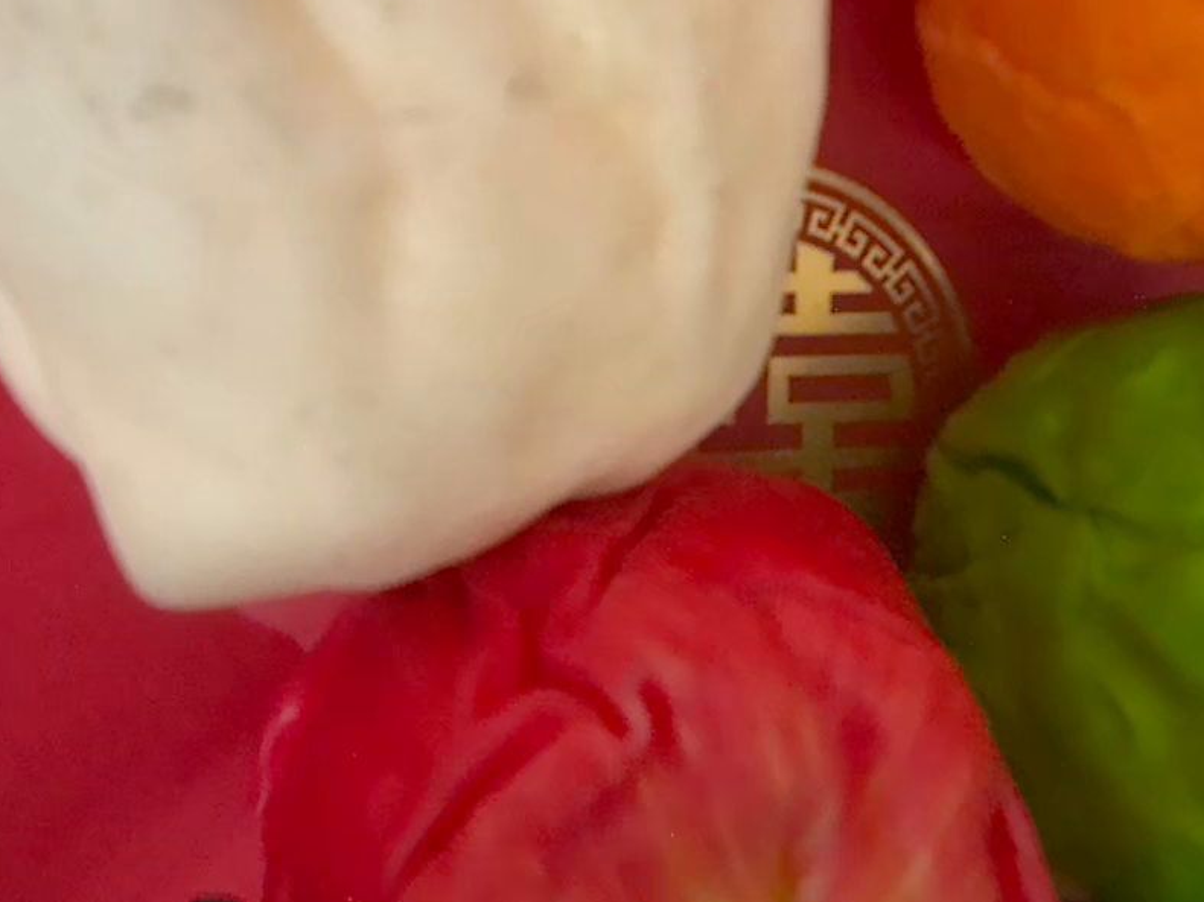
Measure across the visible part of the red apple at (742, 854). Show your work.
True span ≈ 5.3 cm
Endpoints: (265, 854), (1040, 854)
Apparent span = 1040 - 265 = 775 px
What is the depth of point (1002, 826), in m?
0.069
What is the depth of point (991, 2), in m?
0.086
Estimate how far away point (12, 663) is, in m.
0.106
